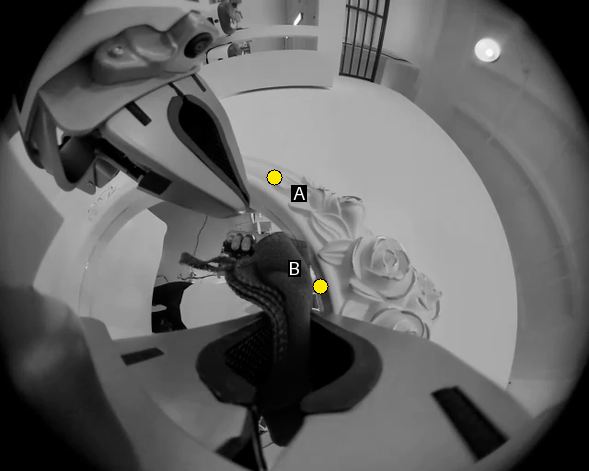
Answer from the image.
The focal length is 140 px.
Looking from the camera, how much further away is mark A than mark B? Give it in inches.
Compared with mark B, mark A is farther from the lens by 1.5 inches.

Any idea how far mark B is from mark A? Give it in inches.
The real-world distance between mark B and mark A is approximately 5.0 inches.

